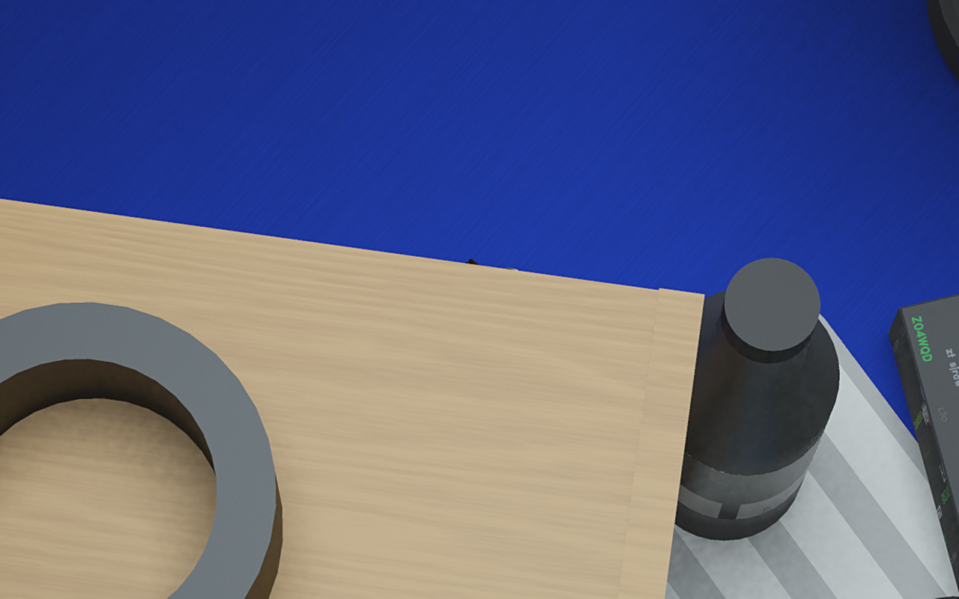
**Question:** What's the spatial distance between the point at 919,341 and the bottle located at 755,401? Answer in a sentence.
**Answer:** From the point at 919,341 to the bottle located at 755,401 it is 0.16 m.

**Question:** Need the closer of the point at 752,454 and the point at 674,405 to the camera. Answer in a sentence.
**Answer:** In the depth comparison of the point at 752,454 and the point at 674,405, the closer one is the point at 674,405.

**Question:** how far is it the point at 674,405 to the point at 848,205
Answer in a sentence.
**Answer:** Going straight from the point at 674,405 to the point at 848,205 covers 0.37 m.

